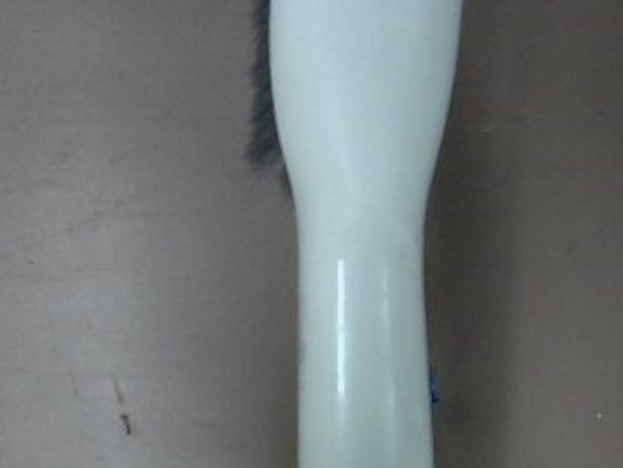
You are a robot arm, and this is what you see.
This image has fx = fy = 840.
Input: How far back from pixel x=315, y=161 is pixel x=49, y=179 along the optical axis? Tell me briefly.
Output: Looks like 18.7 centimetres.
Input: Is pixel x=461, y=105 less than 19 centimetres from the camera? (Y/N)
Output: N
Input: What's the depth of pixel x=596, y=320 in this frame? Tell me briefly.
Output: The camera is 35.5 centimetres from pixel x=596, y=320.
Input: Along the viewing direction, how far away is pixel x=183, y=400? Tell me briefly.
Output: Estimated at 35.2 centimetres.
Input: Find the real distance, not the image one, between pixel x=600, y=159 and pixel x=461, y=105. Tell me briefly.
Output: roughly 6.2 centimetres
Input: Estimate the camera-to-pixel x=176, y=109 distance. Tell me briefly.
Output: I'd estimate 34.0 centimetres.
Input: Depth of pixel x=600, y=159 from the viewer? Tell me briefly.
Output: Depth: 34.8 centimetres.
